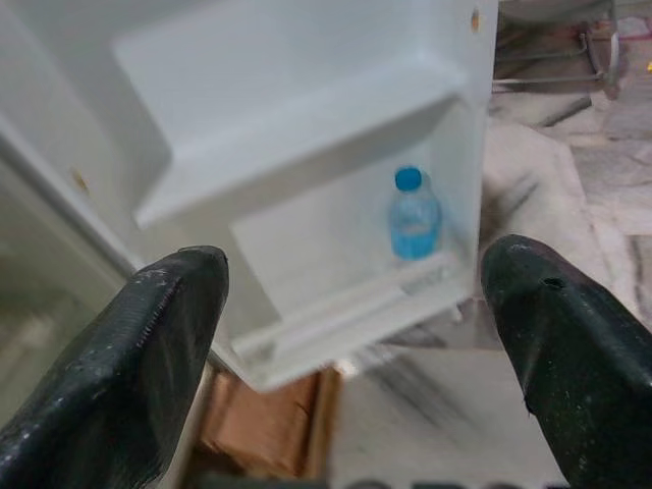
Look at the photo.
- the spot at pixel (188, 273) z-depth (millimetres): 76
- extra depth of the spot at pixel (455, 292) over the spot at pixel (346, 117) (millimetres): 224
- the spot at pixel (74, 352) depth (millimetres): 59
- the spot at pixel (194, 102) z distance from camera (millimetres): 370
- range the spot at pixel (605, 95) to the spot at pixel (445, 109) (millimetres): 1231
